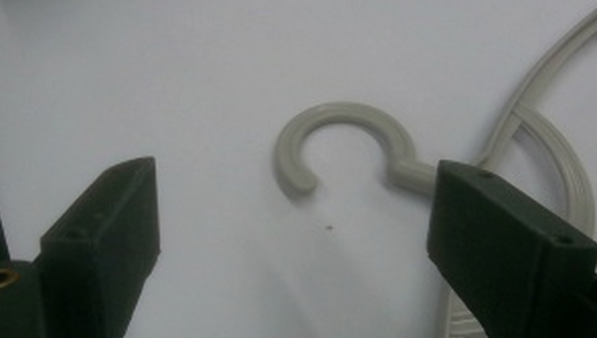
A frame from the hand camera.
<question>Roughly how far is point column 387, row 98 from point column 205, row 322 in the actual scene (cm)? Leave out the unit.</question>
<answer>14.4</answer>
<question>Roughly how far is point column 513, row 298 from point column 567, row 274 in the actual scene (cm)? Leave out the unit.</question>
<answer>1.0</answer>
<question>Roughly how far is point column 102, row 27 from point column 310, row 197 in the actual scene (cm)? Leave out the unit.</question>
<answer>18.4</answer>
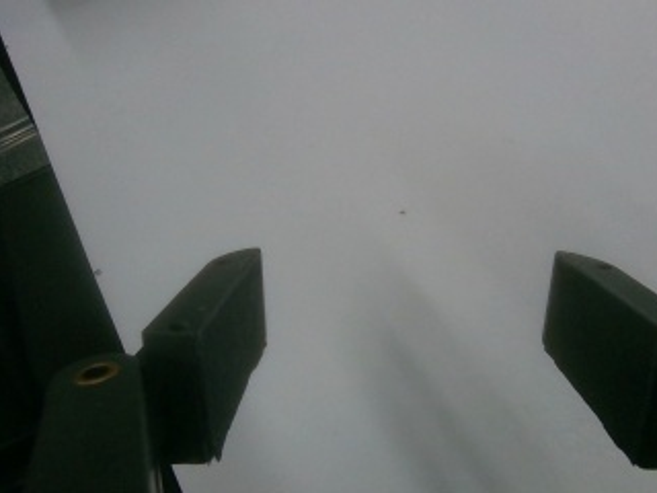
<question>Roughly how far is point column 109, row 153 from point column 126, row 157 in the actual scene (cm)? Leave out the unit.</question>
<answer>1.0</answer>
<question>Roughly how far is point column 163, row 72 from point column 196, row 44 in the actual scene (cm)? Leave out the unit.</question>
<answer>2.8</answer>
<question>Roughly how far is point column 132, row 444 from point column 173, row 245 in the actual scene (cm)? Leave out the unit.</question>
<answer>16.4</answer>
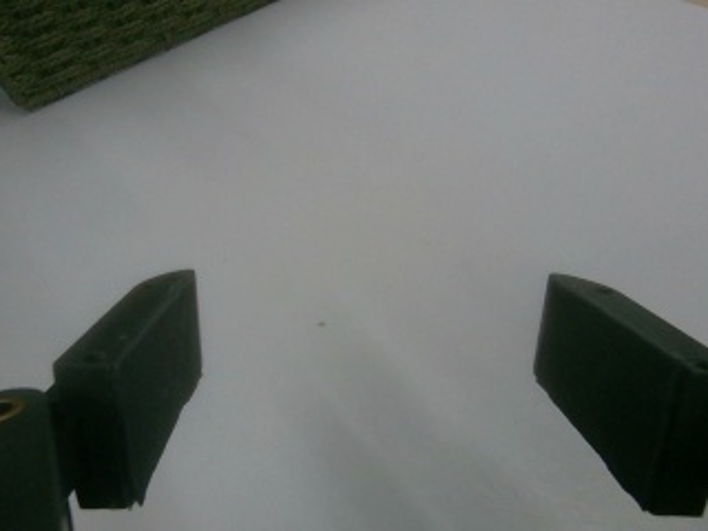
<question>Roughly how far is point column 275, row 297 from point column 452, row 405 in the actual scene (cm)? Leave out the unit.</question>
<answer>8.8</answer>
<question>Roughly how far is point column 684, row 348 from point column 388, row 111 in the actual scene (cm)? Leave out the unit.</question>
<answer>25.3</answer>
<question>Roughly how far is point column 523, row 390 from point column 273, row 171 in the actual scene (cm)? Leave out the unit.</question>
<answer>17.0</answer>
